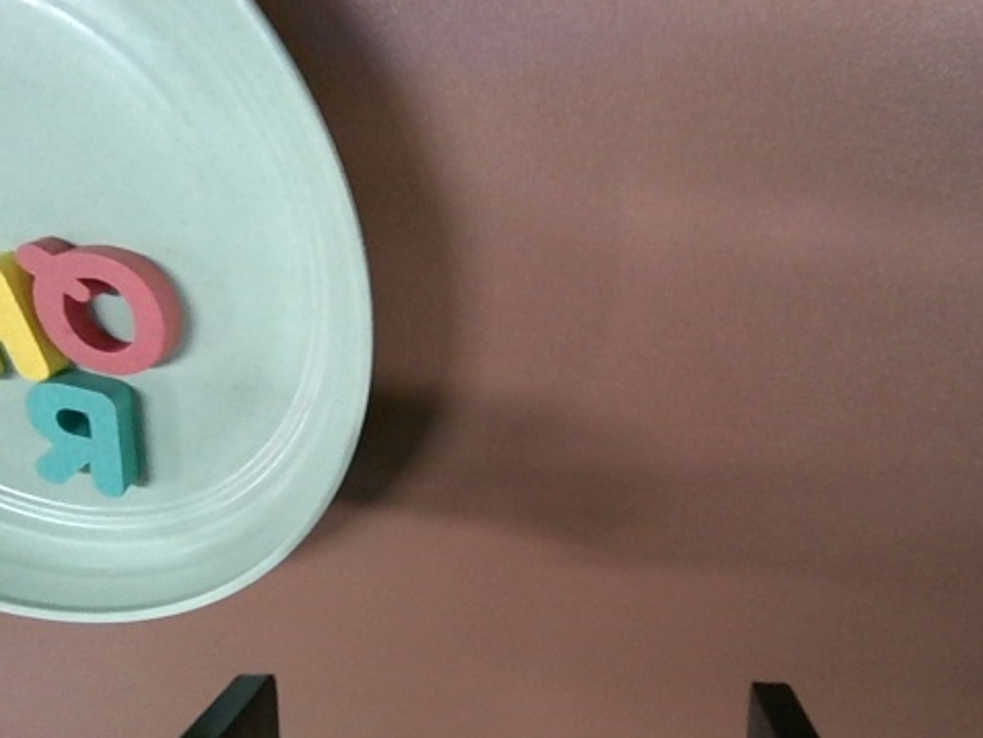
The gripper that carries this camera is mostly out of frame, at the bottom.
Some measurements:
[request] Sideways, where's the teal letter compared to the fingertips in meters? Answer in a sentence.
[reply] The left-right offset of the teal letter with respect to the end effector is 0.115 meters to the left.
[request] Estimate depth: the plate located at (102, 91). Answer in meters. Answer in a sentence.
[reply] The plate lies at roughly 0.177 meters from the camera.
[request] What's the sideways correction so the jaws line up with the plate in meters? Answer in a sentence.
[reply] Measured sideways from the fingers, the position of the plate is 0.093 meters to the left.
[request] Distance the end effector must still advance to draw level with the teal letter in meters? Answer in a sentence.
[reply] To be level with the teal letter, the gripper must still advance 0.048 meters.
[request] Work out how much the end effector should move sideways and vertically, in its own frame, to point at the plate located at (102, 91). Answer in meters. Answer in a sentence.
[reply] Aligning the claw with the plate located at (102, 91) in the gripper frame takes 0.093 meters to the left and 0.134 meters up.
